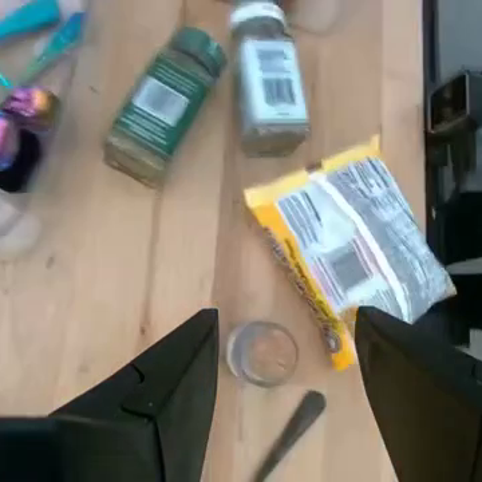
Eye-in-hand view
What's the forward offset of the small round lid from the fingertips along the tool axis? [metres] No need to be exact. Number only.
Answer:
0.12
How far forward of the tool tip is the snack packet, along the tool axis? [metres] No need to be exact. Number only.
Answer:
0.18
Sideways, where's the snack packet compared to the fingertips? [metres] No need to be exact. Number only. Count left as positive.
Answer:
-0.06
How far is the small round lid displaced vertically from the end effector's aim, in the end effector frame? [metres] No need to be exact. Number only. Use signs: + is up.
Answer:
-0.09
